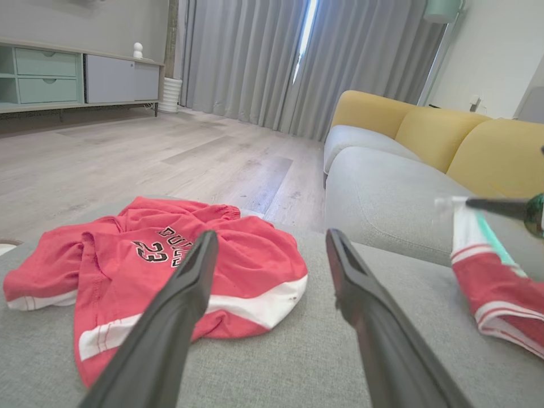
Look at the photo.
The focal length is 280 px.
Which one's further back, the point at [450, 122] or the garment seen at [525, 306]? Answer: point at [450, 122]
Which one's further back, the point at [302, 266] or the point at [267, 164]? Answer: point at [267, 164]
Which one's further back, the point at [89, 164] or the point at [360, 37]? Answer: point at [360, 37]
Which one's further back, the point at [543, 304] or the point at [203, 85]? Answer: point at [203, 85]
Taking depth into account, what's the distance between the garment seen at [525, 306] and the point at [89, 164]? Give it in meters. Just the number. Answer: 1.64
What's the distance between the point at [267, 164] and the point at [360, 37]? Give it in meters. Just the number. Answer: 2.16
